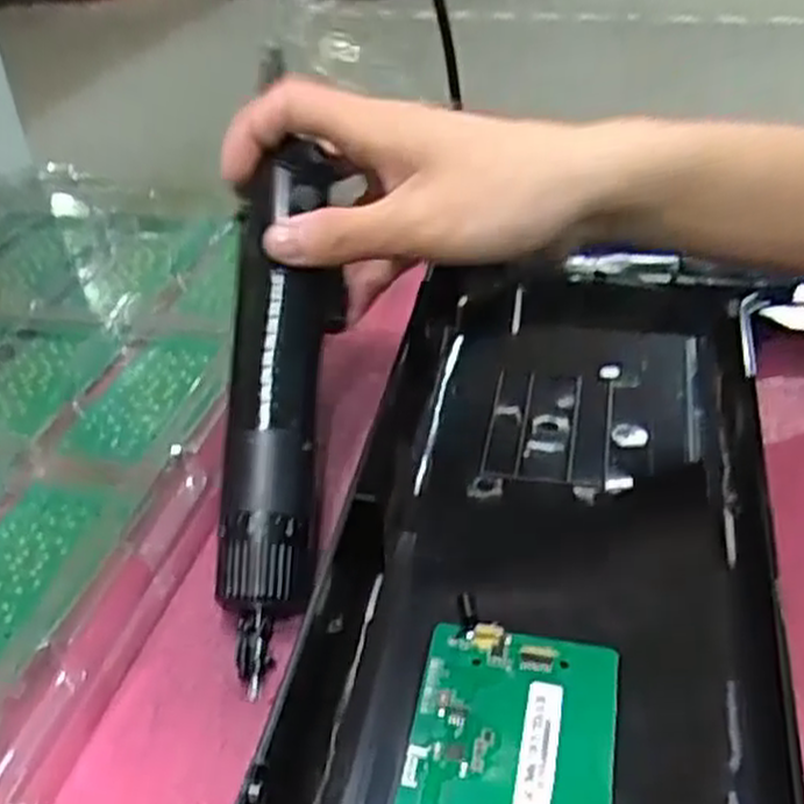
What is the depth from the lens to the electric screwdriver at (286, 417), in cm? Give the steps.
Edge pixels: (297, 139), (258, 692)
Actual size parallel to the image plane ≈ 21.2 cm
Apparent size = sqrt((297 - 258)^2 + (692 - 139)^2) = 554 px
Focal length ≈ 910 px
Distance = focal length * actual size / apparent size = 910 * 21.2 / 554 = 34.8 cm
